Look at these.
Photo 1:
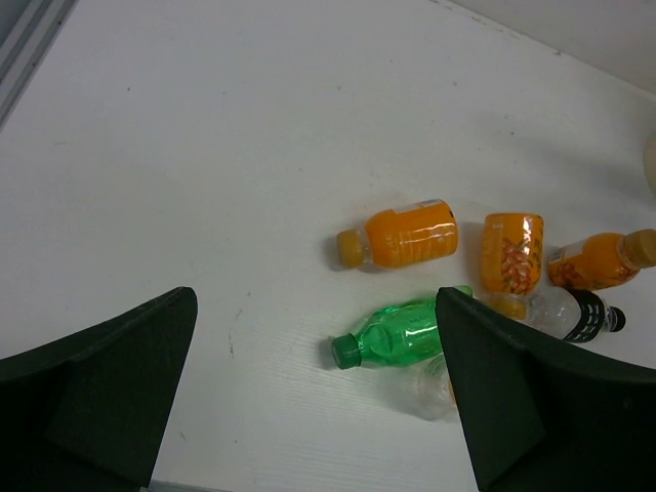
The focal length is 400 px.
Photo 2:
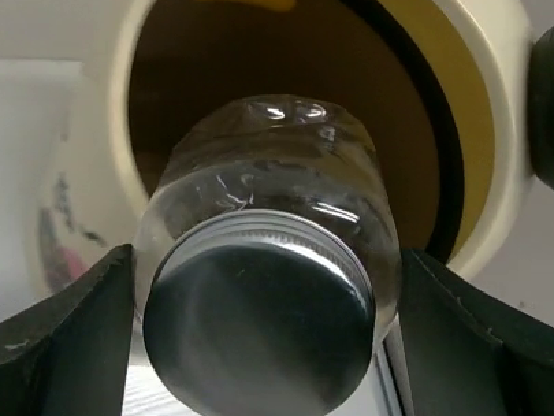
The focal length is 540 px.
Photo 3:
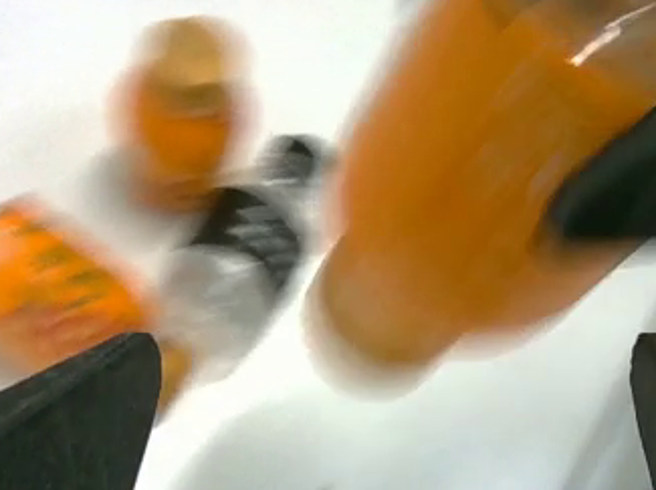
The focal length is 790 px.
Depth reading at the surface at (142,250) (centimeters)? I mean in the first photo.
37.8 centimetres
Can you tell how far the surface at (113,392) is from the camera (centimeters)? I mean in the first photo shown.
9.5 centimetres
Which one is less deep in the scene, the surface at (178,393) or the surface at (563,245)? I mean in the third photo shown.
the surface at (563,245)
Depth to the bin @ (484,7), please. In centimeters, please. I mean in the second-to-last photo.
17.7 centimetres
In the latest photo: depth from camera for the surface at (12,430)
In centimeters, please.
10.4 centimetres
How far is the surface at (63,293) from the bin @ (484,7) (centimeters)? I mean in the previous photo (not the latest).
15.7 centimetres
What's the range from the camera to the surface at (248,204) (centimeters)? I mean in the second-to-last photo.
12.5 centimetres
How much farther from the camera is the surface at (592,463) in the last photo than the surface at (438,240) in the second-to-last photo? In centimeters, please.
24.8 centimetres
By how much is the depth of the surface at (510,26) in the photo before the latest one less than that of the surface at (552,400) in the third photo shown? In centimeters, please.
29.2 centimetres
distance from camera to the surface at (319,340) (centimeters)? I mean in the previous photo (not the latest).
12.1 centimetres
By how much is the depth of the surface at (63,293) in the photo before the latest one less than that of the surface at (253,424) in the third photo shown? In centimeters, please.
31.7 centimetres
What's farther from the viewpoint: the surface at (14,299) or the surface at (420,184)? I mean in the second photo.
the surface at (14,299)
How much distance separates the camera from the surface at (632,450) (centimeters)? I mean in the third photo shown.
47.4 centimetres
